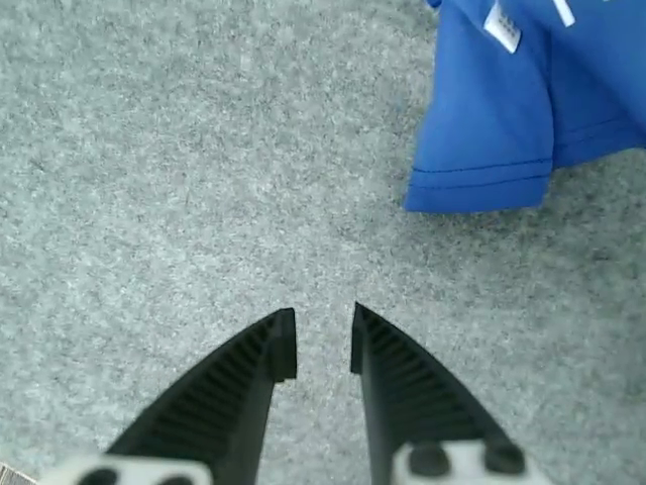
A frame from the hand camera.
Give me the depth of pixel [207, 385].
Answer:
0.098 meters.
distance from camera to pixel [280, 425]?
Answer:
0.225 meters.
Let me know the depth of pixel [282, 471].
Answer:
0.228 meters.
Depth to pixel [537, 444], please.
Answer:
0.212 meters.
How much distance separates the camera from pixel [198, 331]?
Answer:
0.224 meters.
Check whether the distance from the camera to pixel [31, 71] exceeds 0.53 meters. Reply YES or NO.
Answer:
NO.
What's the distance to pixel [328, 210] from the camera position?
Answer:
0.209 meters.
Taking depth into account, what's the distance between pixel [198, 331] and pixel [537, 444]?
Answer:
0.169 meters.
